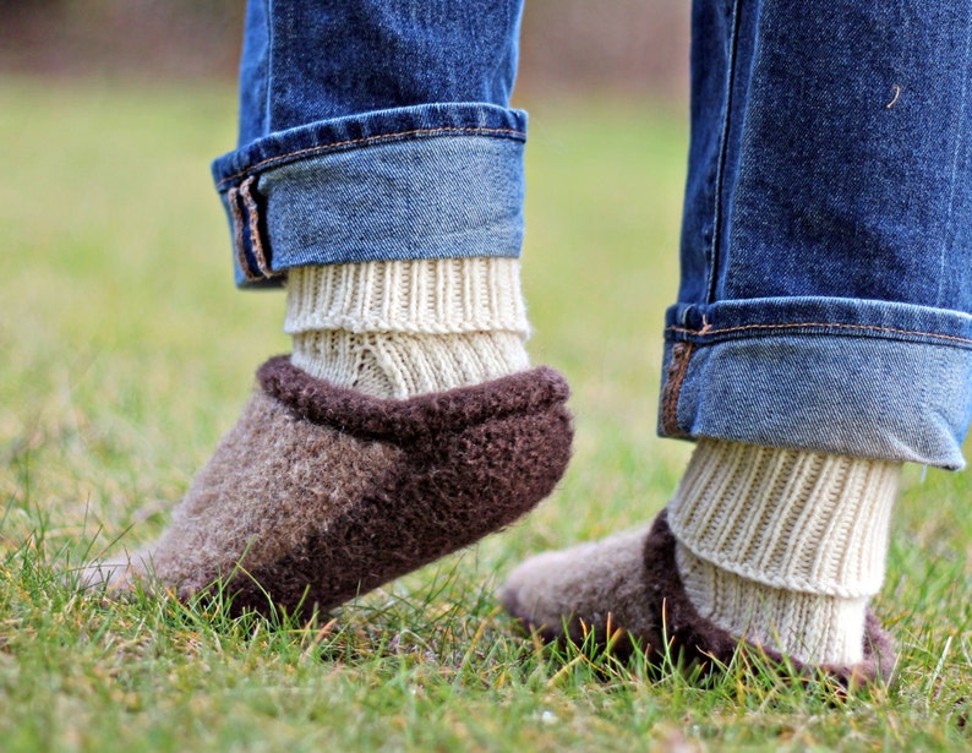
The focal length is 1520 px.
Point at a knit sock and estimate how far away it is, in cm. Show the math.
Location: (407, 323)
Opposite edges: (284, 326), (527, 323)
Apparent size = √((527 - 284)² + (326 - 323)²) = 243 px
Physical size ≈ 11.4 cm
Distance from the camera = focal length × physical size / apparent size = 1520 × 11.4 / 243 = 71.3 cm
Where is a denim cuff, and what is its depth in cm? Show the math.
Location: (376, 189)
Opposite edges: (227, 213), (520, 169)
Apparent size = √((520 - 227)² + (213 - 169)²) = 296 px
Physical size ≈ 13.5 cm
Distance from the camera = focal length × physical size / apparent size = 1520 × 13.5 / 296 = 69.3 cm
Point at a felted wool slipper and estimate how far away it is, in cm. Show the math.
Location: (353, 489)
Opposite edges: (88, 569), (569, 419)
Apparent size = √((569 - 88)² + (569 - 419)²) = 504 px
Physical size ≈ 23.9 cm
Distance from the camera = focal length × physical size / apparent size = 1520 × 23.9 / 504 = 72.1 cm
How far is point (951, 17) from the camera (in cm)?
66.7
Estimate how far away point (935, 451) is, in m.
0.683
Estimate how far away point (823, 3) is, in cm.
67.1
